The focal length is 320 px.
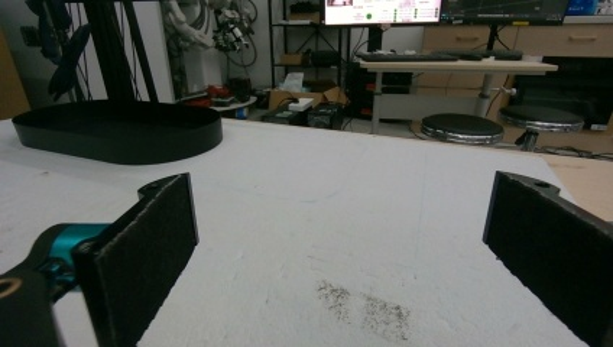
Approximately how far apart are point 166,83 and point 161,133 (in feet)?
6.64

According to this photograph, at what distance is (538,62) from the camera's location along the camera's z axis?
1413mm

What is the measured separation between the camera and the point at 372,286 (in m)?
0.18

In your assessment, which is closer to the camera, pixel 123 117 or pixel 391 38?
pixel 123 117

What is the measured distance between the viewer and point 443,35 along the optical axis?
2229 mm

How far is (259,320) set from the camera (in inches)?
6.22

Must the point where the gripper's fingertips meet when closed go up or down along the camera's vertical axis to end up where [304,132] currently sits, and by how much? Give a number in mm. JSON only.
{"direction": "up", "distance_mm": 64}

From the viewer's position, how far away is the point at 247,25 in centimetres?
306.0

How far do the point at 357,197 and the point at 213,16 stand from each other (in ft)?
10.04

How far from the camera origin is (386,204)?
263mm

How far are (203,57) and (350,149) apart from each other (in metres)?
2.73

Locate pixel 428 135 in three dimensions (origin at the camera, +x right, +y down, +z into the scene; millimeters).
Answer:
(492, -152, 1260)

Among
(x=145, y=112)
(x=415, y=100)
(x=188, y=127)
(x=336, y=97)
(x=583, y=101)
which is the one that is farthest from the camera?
(x=336, y=97)

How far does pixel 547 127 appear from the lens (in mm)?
1272

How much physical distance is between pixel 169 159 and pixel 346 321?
0.886 ft

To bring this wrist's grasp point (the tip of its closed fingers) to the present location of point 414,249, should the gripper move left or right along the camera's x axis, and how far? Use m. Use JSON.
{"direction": "right", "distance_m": 0.063}

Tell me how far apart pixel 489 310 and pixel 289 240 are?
0.12 meters

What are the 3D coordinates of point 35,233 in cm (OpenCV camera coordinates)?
(-19.6, 4.4, 22.6)

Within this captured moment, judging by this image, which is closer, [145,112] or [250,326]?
[250,326]

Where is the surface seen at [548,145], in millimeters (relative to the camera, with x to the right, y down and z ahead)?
(1693, -194, 2177)

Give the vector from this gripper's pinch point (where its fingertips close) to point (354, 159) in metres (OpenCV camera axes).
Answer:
(0.046, -0.022, 0.242)

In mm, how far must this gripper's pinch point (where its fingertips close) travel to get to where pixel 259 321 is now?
88

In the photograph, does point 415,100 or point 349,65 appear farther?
point 349,65

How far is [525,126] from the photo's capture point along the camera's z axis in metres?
1.32

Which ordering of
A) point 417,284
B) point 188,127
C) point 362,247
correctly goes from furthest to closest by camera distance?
point 188,127 → point 362,247 → point 417,284

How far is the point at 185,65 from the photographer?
2.79 metres

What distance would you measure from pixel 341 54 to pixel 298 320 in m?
3.20
